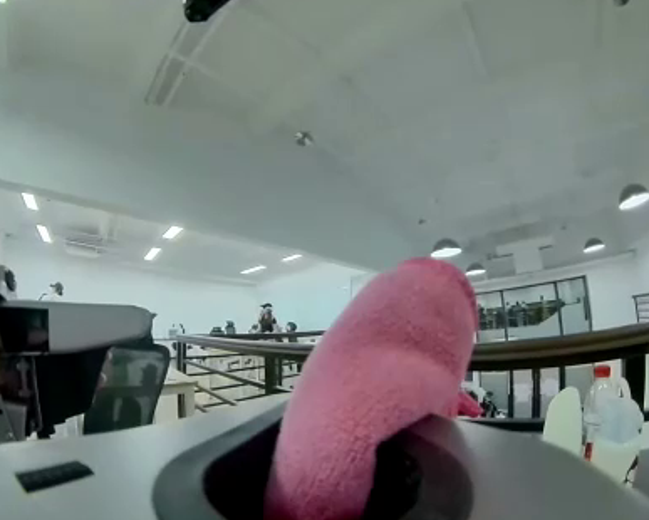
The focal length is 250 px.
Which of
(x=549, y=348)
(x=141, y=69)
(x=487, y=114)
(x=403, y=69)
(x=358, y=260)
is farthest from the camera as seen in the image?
(x=358, y=260)

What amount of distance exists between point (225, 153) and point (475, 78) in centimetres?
309.6

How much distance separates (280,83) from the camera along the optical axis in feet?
8.05

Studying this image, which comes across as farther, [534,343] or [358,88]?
[358,88]

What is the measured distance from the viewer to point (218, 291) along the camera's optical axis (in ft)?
23.06

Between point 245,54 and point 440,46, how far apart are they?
1.96 metres

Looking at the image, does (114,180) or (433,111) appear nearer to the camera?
(114,180)

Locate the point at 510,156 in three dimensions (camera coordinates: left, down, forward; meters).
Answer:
(-3.073, -1.720, 3.506)

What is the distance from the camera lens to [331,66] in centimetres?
229.0

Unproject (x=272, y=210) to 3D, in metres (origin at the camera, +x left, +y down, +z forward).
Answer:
(0.686, -0.659, 3.282)

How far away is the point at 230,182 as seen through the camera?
113.11 inches

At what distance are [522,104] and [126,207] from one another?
15.723 feet

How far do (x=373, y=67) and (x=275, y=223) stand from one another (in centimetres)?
219.7

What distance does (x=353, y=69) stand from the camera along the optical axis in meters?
2.37

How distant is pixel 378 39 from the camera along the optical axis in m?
2.00

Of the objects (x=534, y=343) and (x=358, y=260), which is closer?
(x=534, y=343)

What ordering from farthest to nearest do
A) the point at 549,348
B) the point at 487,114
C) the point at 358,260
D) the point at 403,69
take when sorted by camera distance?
1. the point at 358,260
2. the point at 487,114
3. the point at 403,69
4. the point at 549,348

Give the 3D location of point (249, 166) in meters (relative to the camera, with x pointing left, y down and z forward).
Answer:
(0.957, -1.193, 3.059)

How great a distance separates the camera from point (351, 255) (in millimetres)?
4352

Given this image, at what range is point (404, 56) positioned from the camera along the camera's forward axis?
2.19 m

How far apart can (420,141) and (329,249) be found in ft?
7.01

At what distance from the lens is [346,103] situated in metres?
2.83

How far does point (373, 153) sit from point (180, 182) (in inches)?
108.28
